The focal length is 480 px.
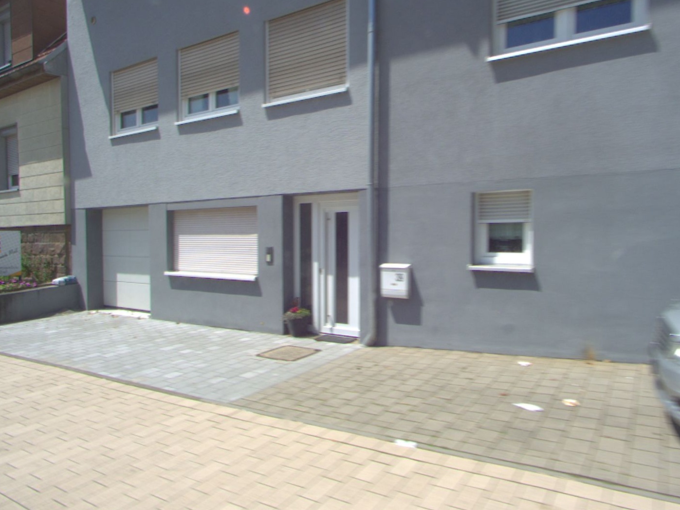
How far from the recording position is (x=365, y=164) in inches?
254

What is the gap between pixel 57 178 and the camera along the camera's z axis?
10.9 meters

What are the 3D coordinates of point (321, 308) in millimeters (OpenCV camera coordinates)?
(-266, 795, 7336)

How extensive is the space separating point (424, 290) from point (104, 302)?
25.9 ft

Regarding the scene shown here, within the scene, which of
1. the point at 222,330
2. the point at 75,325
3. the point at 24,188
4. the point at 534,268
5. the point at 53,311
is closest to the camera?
the point at 534,268

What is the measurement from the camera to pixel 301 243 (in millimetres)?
7495

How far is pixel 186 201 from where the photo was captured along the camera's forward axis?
8.62 metres

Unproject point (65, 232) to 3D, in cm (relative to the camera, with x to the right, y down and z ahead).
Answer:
(-605, -48, 1079)

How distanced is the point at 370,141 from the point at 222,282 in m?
3.56

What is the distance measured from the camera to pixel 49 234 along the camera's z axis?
11.2 meters

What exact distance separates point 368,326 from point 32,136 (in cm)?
970

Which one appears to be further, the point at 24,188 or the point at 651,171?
the point at 24,188

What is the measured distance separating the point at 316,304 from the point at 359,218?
1.46m

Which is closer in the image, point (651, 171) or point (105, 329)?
point (651, 171)

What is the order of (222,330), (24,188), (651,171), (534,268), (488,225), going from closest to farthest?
1. (651,171)
2. (534,268)
3. (488,225)
4. (222,330)
5. (24,188)

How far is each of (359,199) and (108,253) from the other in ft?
21.6

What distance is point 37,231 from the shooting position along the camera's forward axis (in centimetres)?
1164

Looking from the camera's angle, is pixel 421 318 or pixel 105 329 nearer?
pixel 421 318

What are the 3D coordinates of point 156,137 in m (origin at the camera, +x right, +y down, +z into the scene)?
(-3.39, -2.09, 8.99)

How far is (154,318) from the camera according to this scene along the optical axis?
9.21m

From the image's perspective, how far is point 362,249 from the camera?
653 centimetres

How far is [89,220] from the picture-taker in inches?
413

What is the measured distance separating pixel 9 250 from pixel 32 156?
2424mm
